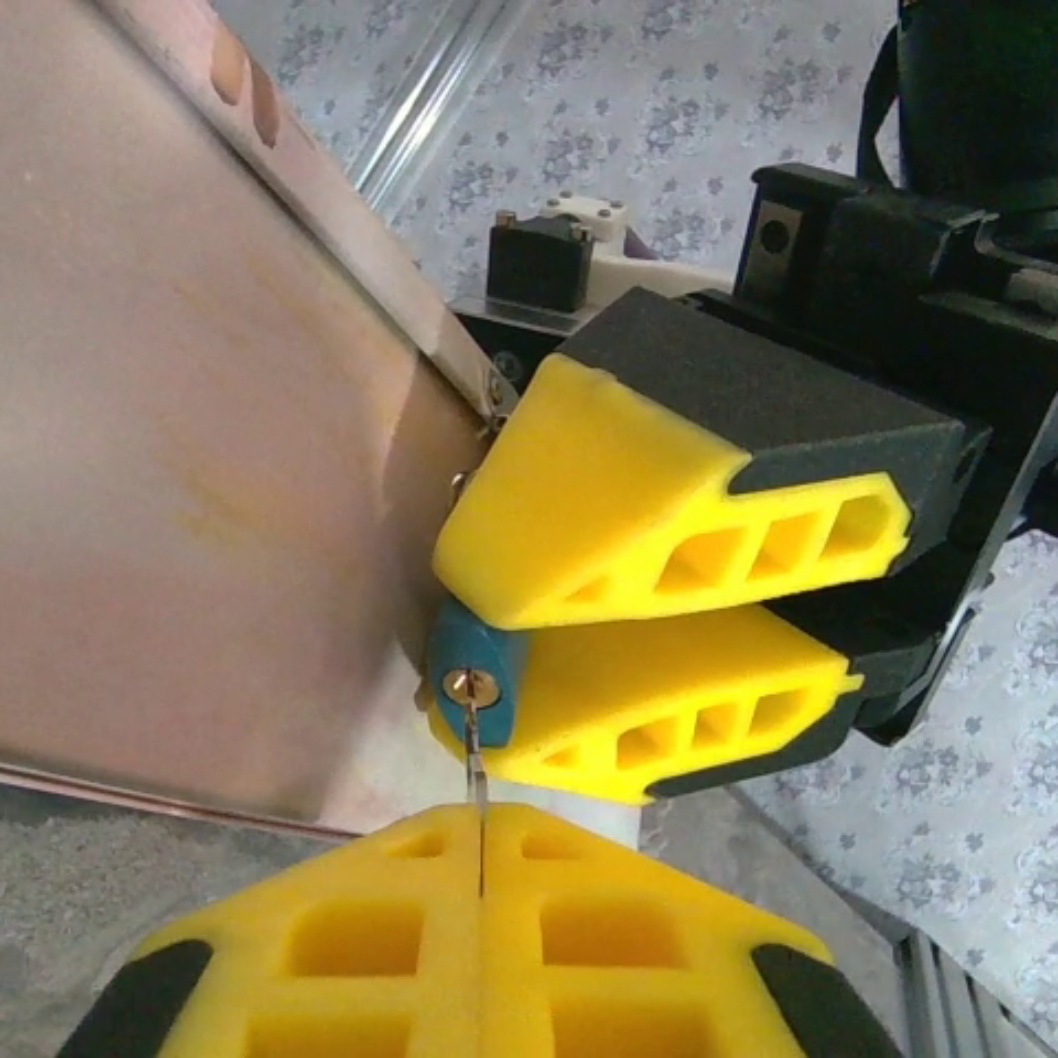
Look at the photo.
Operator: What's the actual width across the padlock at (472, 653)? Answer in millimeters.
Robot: About 13 millimeters
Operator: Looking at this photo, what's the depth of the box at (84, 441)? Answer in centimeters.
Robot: About 8.3 centimeters
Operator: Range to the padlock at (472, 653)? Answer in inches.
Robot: About 4.5 inches
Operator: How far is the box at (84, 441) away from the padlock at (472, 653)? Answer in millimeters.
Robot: About 56 millimeters
